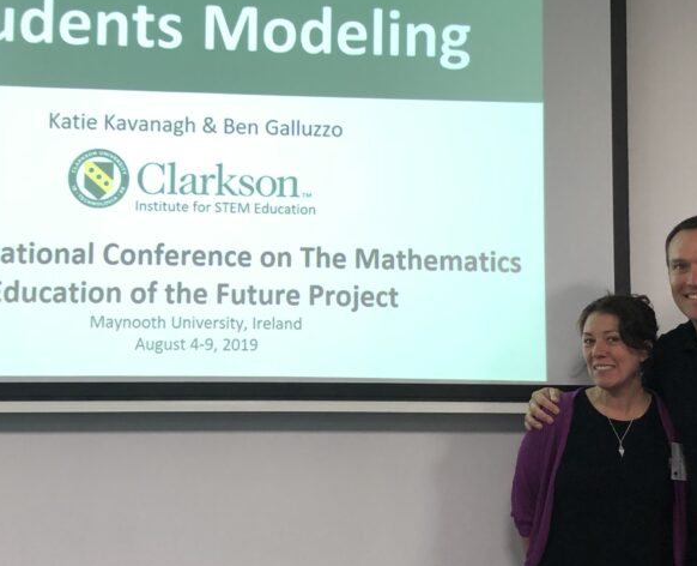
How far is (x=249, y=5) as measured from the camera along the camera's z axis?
2508 millimetres

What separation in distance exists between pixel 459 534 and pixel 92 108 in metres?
1.51

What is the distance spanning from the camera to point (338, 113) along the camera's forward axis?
252 centimetres

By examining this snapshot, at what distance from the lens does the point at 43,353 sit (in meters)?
2.40

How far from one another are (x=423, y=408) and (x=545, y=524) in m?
0.49

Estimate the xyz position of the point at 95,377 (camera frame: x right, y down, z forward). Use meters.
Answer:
(-0.65, 0.24, 2.41)

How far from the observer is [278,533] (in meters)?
2.56

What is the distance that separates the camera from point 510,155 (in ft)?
8.41

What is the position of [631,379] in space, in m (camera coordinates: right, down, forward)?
(0.63, 0.21, 2.11)

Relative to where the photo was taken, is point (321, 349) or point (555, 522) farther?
point (321, 349)

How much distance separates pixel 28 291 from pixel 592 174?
154 centimetres

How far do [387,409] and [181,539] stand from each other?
650 millimetres

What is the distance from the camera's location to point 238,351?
8.07 ft

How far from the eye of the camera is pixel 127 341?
95.4 inches

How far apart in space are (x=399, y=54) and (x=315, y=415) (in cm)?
101

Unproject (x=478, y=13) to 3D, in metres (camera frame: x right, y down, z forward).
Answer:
(0.36, -0.74, 2.56)

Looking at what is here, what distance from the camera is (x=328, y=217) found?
2505mm

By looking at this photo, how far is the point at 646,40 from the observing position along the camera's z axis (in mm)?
2730

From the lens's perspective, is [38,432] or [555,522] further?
[38,432]

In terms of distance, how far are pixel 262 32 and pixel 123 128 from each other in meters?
0.46

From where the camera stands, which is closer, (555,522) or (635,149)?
(555,522)
